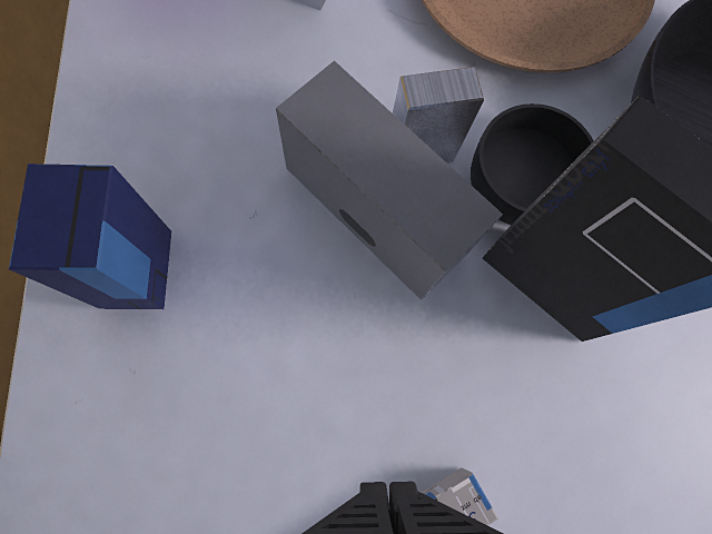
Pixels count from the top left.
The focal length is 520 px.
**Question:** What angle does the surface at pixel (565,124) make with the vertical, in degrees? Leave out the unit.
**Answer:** 3

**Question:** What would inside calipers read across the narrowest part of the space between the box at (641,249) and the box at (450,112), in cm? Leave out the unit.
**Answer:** 4.5

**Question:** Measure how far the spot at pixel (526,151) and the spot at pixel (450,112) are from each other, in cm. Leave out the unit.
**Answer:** 7.2

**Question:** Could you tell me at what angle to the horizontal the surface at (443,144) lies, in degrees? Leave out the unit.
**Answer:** 90

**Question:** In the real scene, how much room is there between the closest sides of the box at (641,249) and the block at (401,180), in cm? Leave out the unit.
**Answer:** 0.7

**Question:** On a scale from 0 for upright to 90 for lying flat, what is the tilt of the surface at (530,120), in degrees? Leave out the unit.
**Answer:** 4

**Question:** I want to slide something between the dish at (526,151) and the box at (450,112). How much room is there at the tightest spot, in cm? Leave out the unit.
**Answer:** 0.8

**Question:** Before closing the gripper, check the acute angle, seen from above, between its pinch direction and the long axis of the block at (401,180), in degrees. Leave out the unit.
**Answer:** 46

